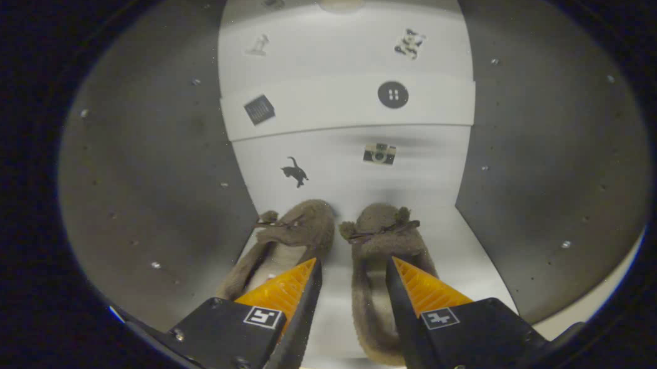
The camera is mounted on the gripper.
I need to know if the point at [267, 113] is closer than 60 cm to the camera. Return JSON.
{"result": true}
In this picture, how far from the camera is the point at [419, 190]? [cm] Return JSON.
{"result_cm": 30.8}
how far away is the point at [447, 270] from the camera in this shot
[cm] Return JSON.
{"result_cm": 20.5}
